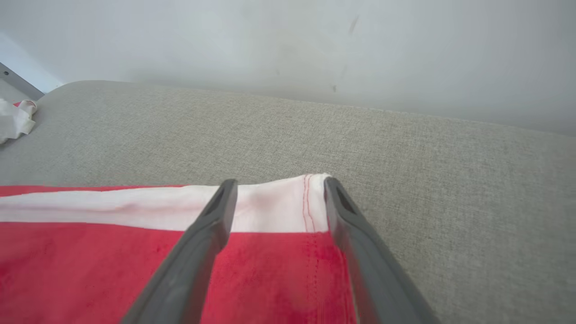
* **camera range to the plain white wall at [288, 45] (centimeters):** 29
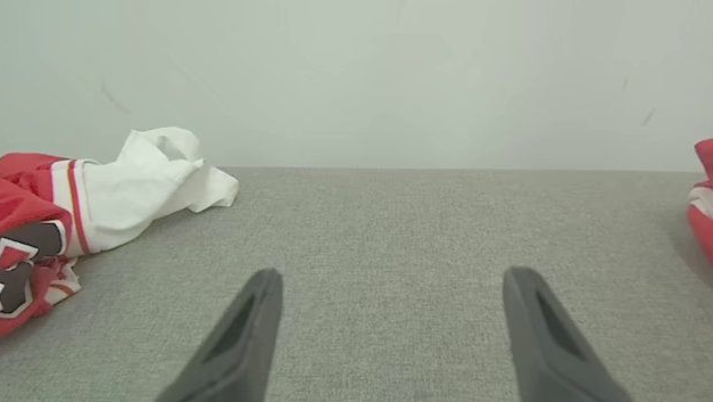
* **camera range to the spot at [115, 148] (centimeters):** 65
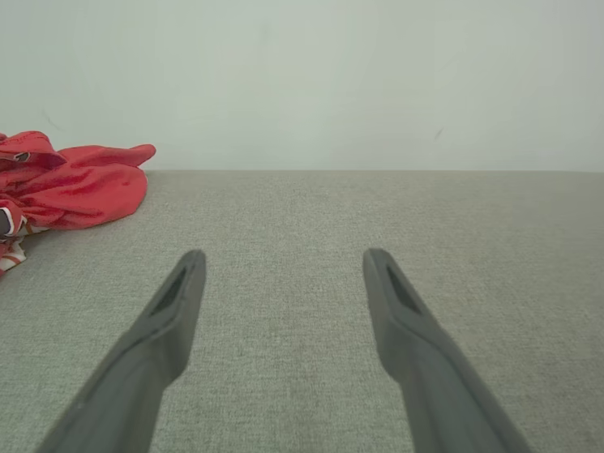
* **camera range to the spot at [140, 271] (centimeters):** 27
